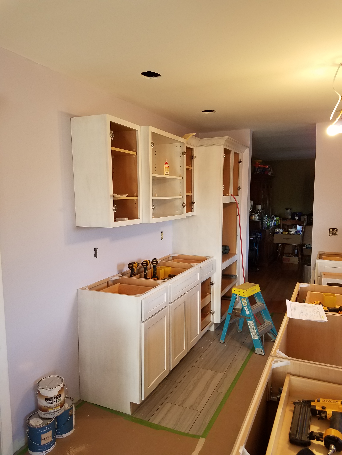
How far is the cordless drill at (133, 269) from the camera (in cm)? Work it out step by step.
Edges: (136, 261), (130, 276)
Real size ≈ 14.1 cm
Size in the image = √((136 - 130)² + (276 - 261)²) = 16 px
Focal length ≈ 340 px
Distance from the camera = focal length × real size / size in the image = 340 × 14.1 / 16 = 299.6 cm
